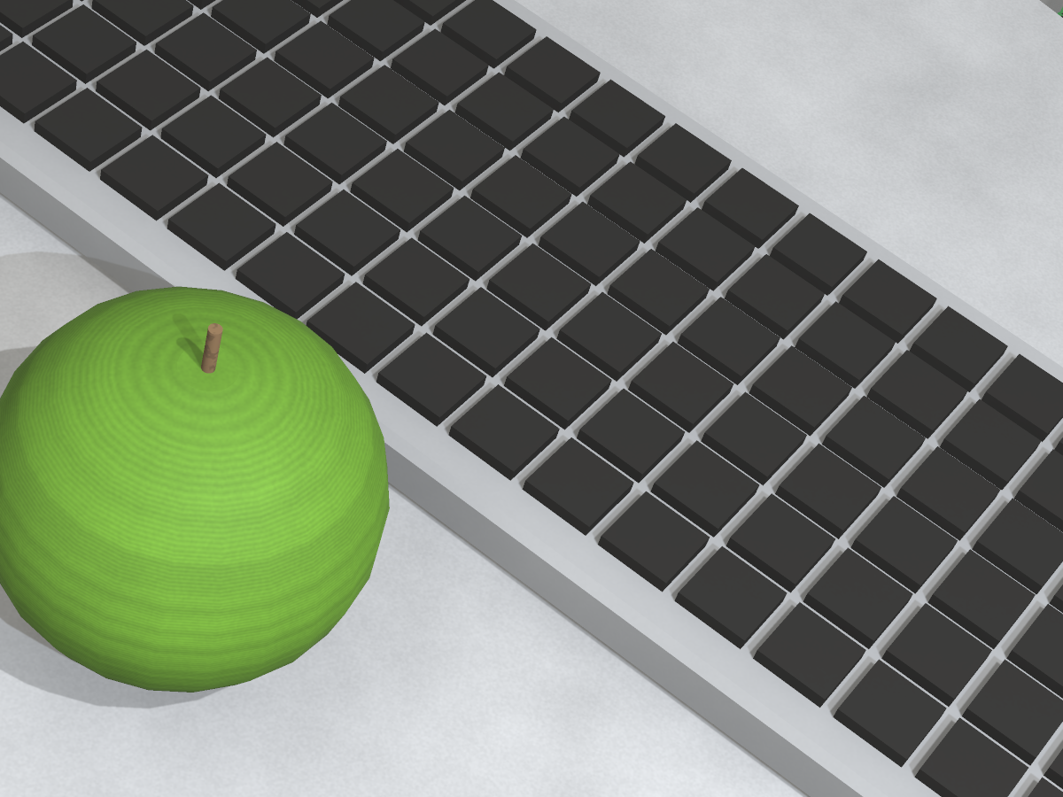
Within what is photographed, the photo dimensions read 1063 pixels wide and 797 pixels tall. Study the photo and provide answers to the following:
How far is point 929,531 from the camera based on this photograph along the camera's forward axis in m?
0.50

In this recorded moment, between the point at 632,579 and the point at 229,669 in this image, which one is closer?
the point at 229,669

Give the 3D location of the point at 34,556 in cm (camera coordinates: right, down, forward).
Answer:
(-8.5, 2.7, 41.6)

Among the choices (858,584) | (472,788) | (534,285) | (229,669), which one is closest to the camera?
(229,669)

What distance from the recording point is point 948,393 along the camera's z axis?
0.53 meters

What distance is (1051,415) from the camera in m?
0.53

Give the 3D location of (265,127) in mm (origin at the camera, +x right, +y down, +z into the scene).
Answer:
(-58, -60, 535)

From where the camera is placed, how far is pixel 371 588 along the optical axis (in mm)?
480

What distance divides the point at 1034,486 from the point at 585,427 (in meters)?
0.10

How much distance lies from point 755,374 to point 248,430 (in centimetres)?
14.5

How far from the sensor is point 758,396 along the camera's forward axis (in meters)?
0.52

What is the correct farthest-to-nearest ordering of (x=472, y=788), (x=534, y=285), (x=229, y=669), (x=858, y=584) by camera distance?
(x=534, y=285)
(x=858, y=584)
(x=472, y=788)
(x=229, y=669)

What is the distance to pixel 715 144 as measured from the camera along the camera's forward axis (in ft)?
1.86

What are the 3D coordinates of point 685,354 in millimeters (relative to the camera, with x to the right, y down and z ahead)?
(33, -9, 516)

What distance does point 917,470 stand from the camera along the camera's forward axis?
0.51 metres

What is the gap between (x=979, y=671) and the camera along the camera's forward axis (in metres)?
0.48

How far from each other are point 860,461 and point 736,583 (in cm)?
4.7

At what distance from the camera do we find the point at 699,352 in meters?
0.52

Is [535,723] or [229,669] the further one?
[535,723]

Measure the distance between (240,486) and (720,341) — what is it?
145mm

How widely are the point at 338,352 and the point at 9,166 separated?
0.08 m

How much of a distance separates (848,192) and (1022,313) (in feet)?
0.17
